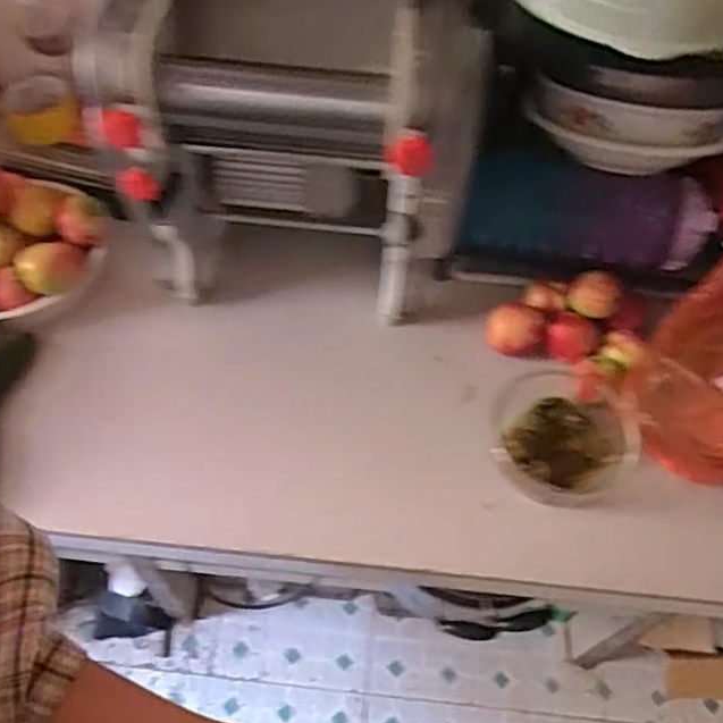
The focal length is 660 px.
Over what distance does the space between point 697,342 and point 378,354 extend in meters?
0.342

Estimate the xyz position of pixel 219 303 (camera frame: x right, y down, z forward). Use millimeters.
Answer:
(-173, -71, 814)

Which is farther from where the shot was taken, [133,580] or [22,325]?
[133,580]

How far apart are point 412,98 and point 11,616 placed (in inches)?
17.76

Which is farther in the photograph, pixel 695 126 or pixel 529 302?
pixel 529 302

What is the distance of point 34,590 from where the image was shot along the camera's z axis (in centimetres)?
32.5

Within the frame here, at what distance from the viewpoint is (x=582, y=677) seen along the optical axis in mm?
1283

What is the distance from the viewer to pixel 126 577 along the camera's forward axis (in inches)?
48.50

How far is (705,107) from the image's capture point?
66.0cm

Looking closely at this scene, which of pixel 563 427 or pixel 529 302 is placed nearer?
pixel 563 427

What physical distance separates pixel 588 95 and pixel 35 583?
24.70 inches

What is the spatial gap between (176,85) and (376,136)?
0.572 ft

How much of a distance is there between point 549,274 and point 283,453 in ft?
1.246

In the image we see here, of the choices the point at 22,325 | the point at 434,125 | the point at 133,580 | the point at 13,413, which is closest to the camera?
the point at 434,125

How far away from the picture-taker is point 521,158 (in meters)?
0.755

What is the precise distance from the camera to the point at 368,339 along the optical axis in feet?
2.621

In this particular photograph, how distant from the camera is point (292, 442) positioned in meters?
0.765

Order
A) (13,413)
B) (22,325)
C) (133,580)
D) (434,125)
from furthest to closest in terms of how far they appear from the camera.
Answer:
(133,580) → (22,325) → (13,413) → (434,125)

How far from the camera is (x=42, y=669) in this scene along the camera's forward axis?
335mm

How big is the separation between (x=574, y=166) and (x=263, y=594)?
808 mm

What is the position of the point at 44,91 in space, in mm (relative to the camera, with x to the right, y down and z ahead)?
(-419, -357, 881)

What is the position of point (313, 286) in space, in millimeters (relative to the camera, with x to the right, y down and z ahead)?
(-58, -91, 804)

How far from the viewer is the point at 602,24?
1.897 feet
